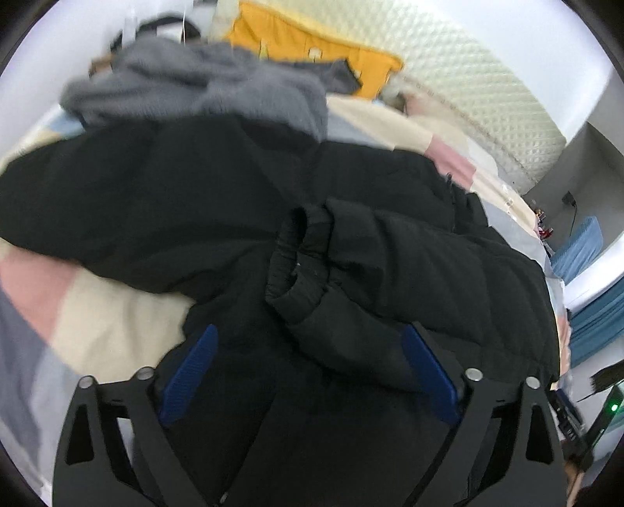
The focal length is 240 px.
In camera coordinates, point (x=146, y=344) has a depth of 15 cm.
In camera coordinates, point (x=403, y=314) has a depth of 16 cm.
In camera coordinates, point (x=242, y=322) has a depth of 15 cm.
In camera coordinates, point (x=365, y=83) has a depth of 57 cm.
